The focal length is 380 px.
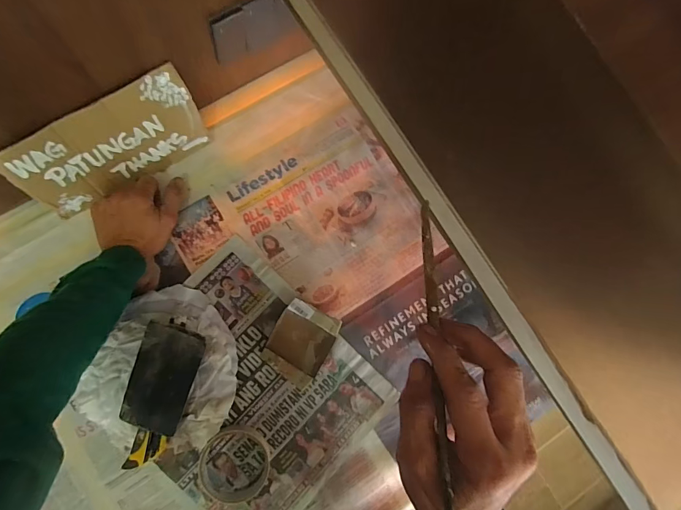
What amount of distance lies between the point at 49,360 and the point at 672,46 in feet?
1.822

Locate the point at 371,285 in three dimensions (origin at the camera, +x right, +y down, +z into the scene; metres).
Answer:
(0.041, 0.043, 0.540)

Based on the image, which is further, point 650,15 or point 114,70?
point 114,70

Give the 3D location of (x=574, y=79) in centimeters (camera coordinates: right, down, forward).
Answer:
(23.6, -17.9, 41.4)

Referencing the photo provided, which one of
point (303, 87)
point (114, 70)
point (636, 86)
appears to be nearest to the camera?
point (636, 86)

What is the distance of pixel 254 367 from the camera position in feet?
1.642

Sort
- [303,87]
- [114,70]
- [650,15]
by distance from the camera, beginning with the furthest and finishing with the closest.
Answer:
[303,87], [114,70], [650,15]

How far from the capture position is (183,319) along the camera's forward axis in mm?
475

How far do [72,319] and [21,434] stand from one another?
0.368 ft

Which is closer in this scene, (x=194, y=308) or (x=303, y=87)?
(x=194, y=308)

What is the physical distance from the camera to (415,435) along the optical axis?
239 mm

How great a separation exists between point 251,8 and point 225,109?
0.151 m

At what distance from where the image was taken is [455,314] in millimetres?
554

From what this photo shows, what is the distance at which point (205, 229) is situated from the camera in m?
0.513

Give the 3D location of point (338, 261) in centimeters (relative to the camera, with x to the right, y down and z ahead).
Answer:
(-0.4, 0.9, 54.0)

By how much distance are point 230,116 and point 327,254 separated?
0.795 ft

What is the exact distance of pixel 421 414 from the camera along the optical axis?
24.2 centimetres

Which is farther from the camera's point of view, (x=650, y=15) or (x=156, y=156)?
(x=156, y=156)

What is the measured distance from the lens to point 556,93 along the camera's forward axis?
43.1 centimetres

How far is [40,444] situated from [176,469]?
243 mm

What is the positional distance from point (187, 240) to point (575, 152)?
1.547ft

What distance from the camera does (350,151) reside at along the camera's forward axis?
1.847ft

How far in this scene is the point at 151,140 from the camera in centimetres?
47.8
